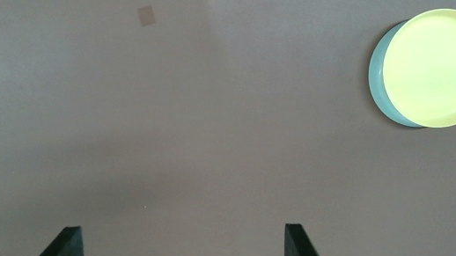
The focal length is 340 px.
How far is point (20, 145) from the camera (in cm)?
56.3
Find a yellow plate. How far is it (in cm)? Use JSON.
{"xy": [435, 68], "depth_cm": 54.8}
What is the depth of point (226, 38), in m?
0.551
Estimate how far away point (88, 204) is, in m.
0.575
